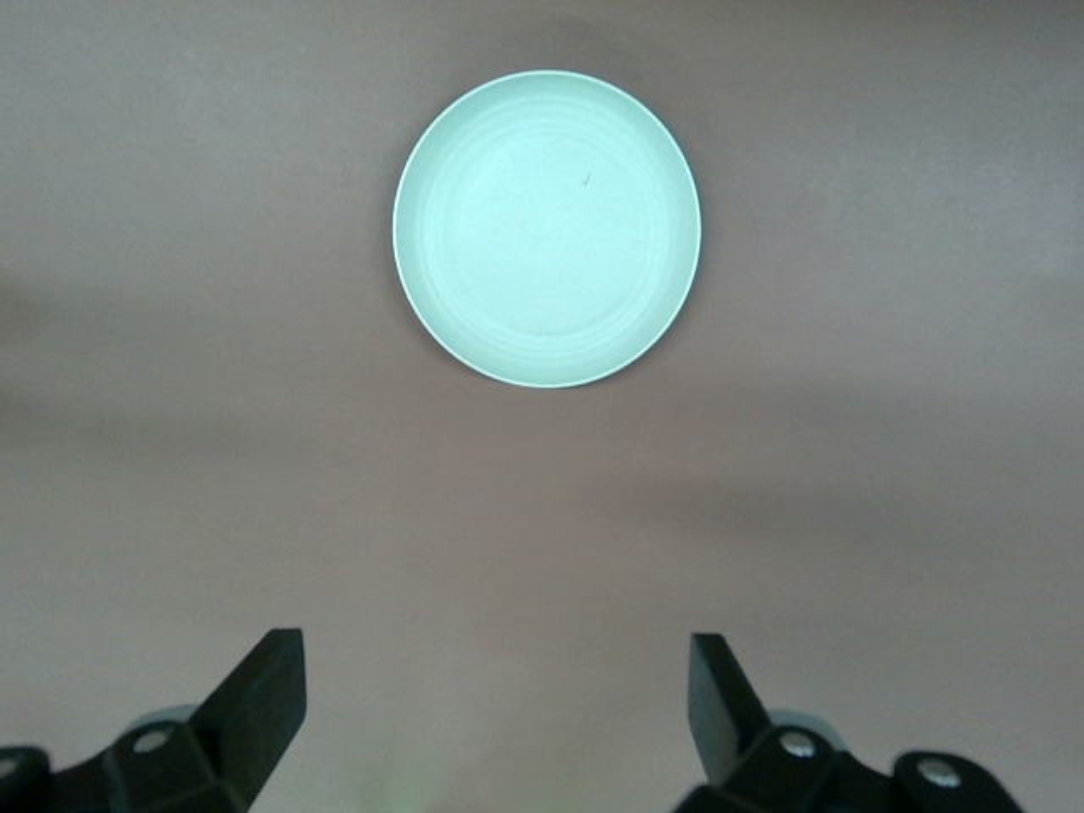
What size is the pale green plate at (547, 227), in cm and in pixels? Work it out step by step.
True span ~ 23.0 cm
Edges: (547, 71), (547, 387)
Span in the image = 387 - 71 = 316 px
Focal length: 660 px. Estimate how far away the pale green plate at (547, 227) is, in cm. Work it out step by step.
Distance from the camera = focal length * true span / span in the image = 660 * 23.0 / 316 = 48.0 cm
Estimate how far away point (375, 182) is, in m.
0.50
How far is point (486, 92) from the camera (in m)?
0.47
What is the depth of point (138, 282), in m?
0.52
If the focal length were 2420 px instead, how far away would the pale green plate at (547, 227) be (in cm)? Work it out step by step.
Distance from the camera = focal length * true span / span in the image = 2420 * 23.0 / 316 = 176.1 cm
